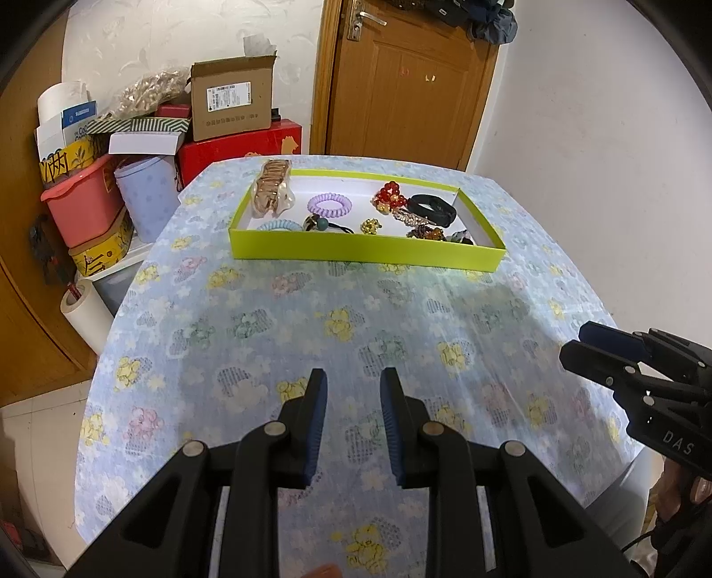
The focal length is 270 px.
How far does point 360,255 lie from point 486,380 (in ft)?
0.51

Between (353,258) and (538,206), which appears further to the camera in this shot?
(538,206)

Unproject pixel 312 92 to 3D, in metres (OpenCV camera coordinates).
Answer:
(-0.146, -0.787, 0.777)

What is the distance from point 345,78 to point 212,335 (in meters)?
1.03

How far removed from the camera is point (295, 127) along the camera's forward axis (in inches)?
28.72

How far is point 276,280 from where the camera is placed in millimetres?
231

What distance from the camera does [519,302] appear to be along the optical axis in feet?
0.82

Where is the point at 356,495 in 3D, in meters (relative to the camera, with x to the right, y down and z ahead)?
(0.002, 0.107, 0.128)

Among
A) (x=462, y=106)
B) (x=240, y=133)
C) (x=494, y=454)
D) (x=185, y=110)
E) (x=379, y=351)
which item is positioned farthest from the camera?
(x=462, y=106)

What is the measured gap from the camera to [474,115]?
1.08 metres

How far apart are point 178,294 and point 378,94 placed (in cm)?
107.5

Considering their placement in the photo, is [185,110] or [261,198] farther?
[185,110]

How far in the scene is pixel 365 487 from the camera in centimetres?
13.1

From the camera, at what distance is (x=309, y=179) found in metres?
0.34

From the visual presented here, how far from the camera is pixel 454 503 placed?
0.05m

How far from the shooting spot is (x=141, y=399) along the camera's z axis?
141 mm

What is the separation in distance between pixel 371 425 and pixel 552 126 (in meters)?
1.46

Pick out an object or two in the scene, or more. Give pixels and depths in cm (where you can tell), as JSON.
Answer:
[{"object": "purple coil tie", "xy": [329, 206]}, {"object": "flowered tablecloth", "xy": [266, 320], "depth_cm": 20.2}, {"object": "green tray", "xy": [365, 256], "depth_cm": 25.2}]
